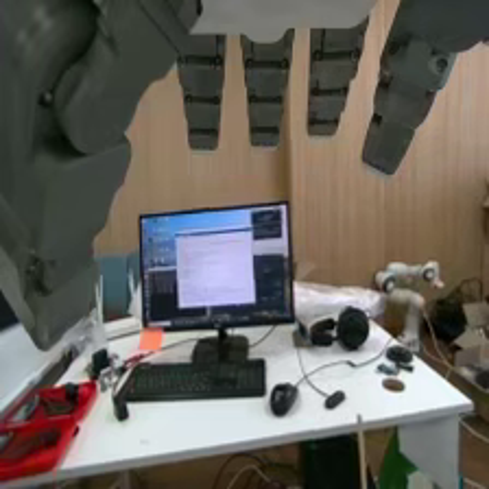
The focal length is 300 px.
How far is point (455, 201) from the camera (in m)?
2.76
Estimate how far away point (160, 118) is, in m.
2.68
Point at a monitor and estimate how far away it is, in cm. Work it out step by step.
Location: (217, 267)
Edge pixels: (143, 273), (291, 262)
Size in pixels = √((291 − 143)² + (273 − 262)²) = 148 px
Actual size ≈ 52.7 cm
Depth = focal length × actual size ÷ size in pixels = 300 × 52.7 ÷ 148 = 106.8 cm
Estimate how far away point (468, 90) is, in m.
2.71
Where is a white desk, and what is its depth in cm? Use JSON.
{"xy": [326, 409], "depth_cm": 77.1}
